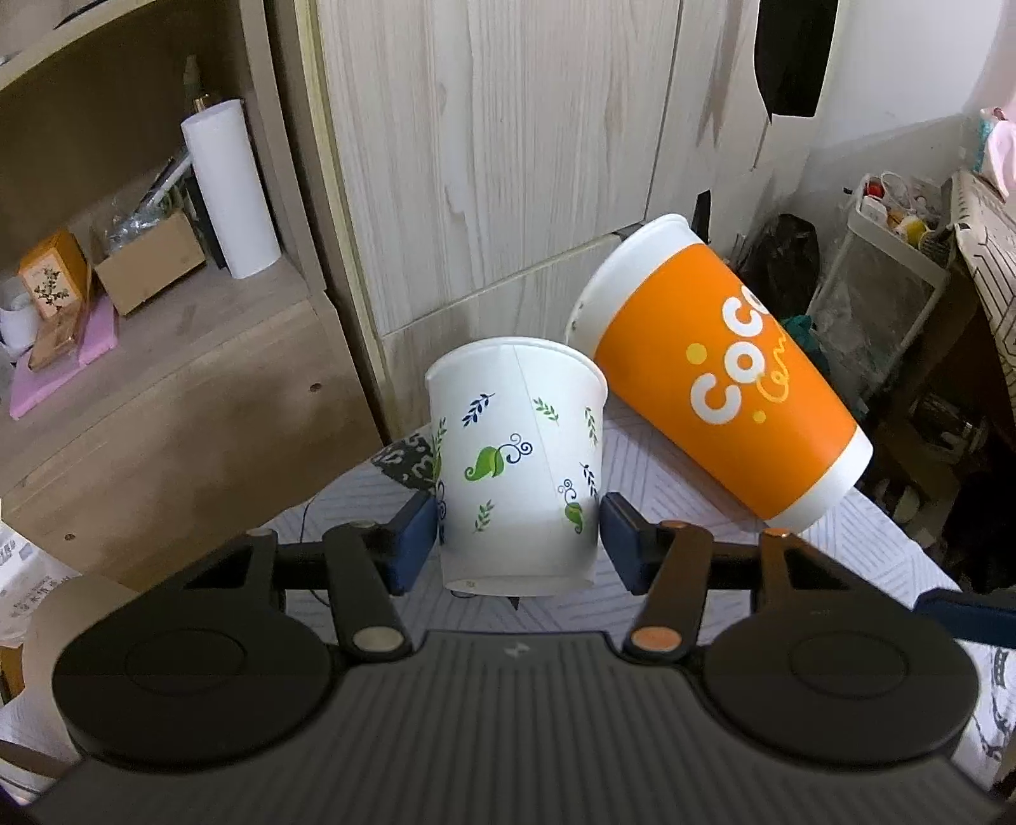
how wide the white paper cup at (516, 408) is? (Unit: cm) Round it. It's about 5 centimetres across.
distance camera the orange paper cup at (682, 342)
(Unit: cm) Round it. I'd say 18 centimetres.
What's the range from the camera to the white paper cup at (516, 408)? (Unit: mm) The white paper cup at (516, 408) sits about 143 millimetres away.
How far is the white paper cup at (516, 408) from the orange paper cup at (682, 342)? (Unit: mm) The distance is about 76 millimetres.
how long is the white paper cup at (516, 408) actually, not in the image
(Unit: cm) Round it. Roughly 8 centimetres.
